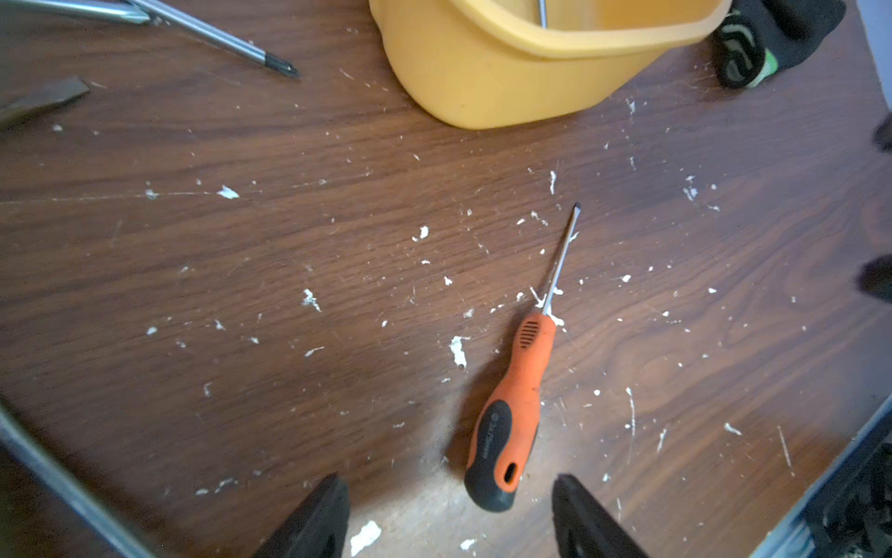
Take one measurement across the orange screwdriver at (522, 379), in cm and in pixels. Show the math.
True span ≈ 15.5 cm
Edges: (480, 506), (580, 207)
Apparent span = sqrt((580 - 480)^2 + (506 - 207)^2) = 315 px
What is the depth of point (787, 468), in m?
0.230
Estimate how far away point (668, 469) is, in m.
0.189
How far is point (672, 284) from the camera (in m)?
0.206
